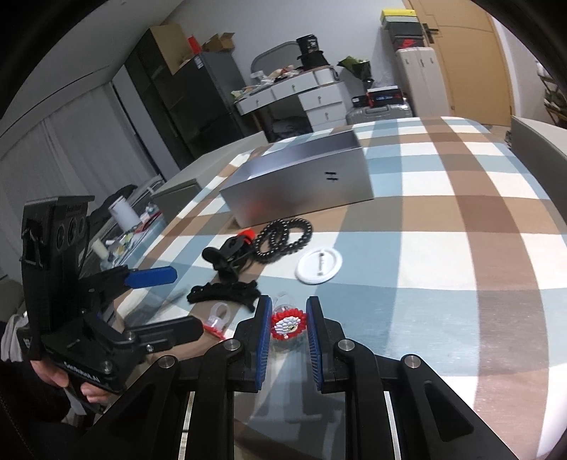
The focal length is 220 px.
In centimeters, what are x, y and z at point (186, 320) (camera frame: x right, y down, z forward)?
(-6.4, 4.6, 11.9)

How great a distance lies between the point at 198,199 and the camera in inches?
20.13

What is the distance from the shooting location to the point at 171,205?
723 mm

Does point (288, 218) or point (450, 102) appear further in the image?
point (450, 102)

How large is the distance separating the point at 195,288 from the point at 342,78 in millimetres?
2133

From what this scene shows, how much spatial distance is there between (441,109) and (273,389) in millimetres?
1815

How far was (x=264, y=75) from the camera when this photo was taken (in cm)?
152.2

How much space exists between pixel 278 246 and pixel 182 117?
2646mm

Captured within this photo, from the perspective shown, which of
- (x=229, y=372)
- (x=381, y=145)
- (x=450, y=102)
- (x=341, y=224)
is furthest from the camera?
(x=450, y=102)

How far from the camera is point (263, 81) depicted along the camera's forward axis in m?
1.510

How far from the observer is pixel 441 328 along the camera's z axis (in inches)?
4.21

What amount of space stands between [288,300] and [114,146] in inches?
146.86

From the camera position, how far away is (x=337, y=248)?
0.201 m

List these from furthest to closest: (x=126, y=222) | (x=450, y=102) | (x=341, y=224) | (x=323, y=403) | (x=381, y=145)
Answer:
(x=450, y=102) > (x=126, y=222) > (x=381, y=145) > (x=341, y=224) > (x=323, y=403)

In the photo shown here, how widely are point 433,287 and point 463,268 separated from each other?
32 mm

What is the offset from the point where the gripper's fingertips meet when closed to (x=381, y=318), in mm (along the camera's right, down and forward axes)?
(61, 13, 3)

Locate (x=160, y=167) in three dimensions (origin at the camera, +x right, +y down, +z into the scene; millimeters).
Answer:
(-1951, -1193, 2730)

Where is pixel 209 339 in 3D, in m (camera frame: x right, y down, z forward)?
(-0.071, 0.083, 0.172)

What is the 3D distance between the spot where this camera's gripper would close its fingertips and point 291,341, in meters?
0.036

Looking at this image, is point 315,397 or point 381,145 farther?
point 381,145

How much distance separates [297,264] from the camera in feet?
0.676

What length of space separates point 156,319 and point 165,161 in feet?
10.473

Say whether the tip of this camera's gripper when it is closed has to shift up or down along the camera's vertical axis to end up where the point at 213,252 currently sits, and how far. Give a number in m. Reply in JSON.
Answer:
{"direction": "up", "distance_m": 0.030}

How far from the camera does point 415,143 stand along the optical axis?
31.7 cm

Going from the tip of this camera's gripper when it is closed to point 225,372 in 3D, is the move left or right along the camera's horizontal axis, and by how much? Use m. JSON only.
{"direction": "left", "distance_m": 0.023}

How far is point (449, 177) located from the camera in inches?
8.36
